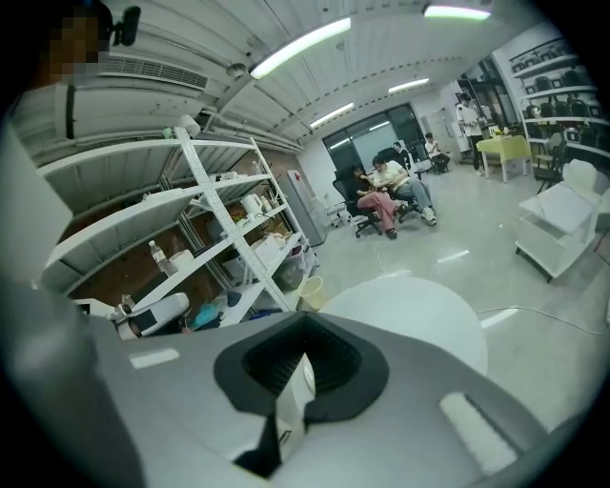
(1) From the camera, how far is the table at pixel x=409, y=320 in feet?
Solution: Maybe 0.9 ft.
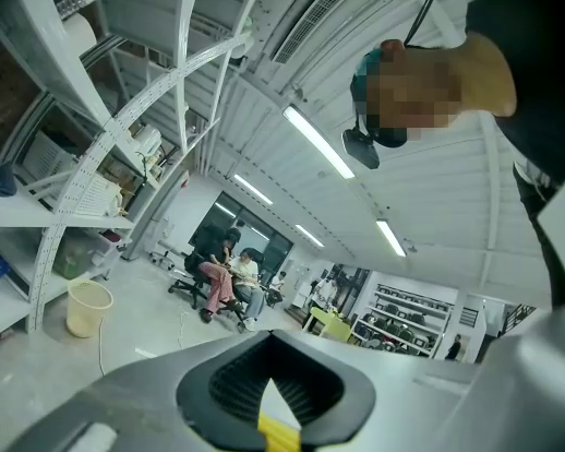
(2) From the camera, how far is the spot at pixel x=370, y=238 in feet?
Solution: Maybe 12.2 ft.
